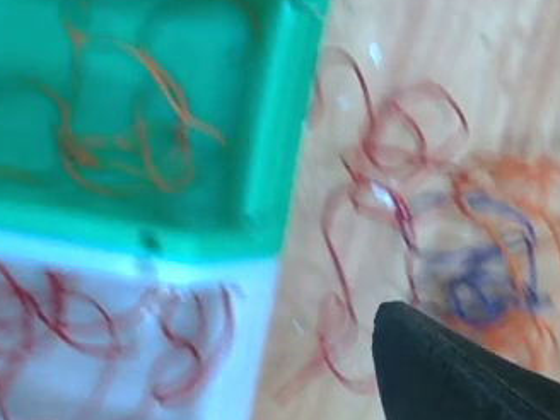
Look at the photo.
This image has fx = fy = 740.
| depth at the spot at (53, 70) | 33.1 cm |
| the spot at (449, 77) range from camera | 35.7 cm |
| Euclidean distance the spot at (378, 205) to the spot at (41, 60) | 17.2 cm |
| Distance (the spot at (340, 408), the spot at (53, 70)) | 21.5 cm |
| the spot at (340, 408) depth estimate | 37.3 cm |
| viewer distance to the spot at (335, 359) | 36.9 cm |
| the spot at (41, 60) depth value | 33.0 cm |
